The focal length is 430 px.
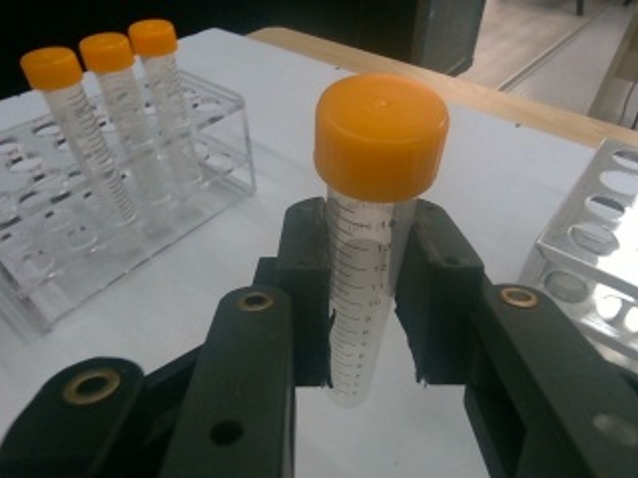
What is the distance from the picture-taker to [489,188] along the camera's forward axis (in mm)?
313

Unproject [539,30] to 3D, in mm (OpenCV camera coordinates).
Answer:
(1310, -1239, 2526)

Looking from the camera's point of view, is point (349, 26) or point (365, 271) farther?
point (349, 26)

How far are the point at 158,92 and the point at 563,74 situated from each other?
236.4cm

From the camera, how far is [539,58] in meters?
2.209

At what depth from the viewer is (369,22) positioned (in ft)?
4.493

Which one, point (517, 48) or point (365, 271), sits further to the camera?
point (517, 48)

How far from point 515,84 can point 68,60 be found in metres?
2.165

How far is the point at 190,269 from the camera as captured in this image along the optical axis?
0.847 feet

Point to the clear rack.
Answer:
[38,269]

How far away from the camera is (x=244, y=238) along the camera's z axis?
0.910 ft

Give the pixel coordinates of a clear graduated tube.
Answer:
(361,289)

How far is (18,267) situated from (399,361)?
186 mm

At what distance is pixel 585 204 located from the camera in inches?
7.22

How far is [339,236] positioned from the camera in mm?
72

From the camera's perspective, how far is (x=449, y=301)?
0.076 metres

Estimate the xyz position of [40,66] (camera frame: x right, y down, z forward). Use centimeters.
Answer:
(-11.3, -7.0, 17.8)

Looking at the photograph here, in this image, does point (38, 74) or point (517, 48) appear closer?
point (38, 74)

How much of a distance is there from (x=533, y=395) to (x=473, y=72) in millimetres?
2298
